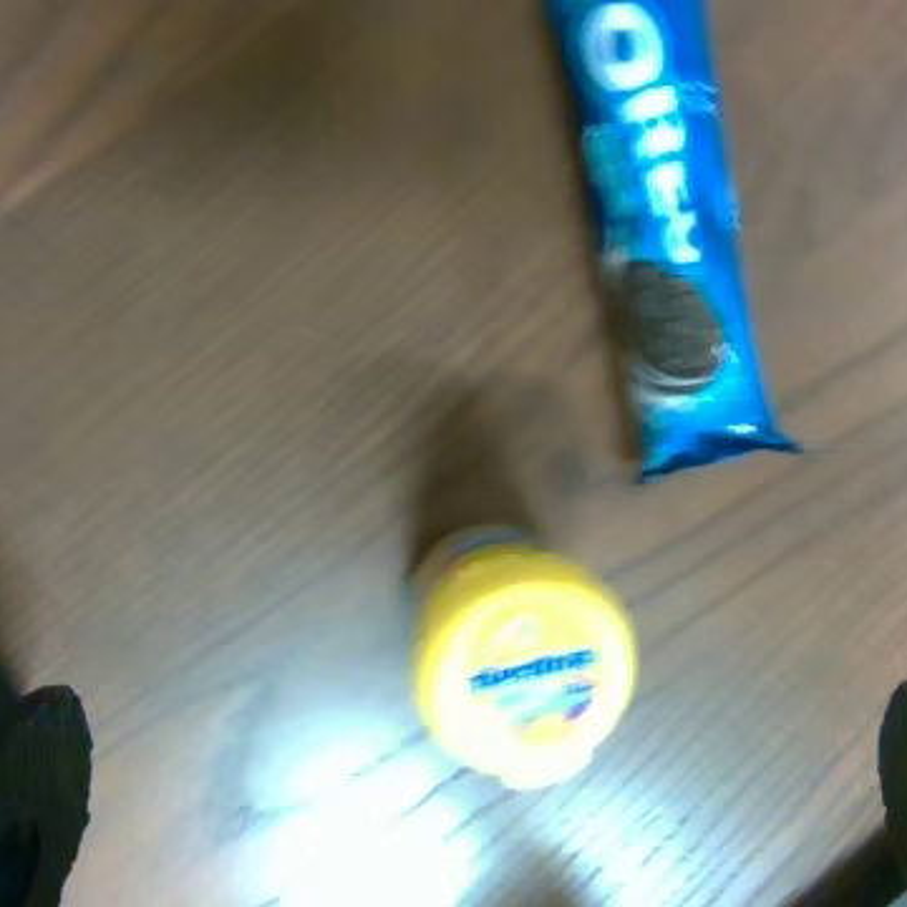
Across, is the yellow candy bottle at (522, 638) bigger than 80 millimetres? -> Nope.
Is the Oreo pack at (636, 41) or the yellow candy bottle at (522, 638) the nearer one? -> That's the yellow candy bottle.
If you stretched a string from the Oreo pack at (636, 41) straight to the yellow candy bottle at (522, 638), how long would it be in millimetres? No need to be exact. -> Roughly 189 millimetres.
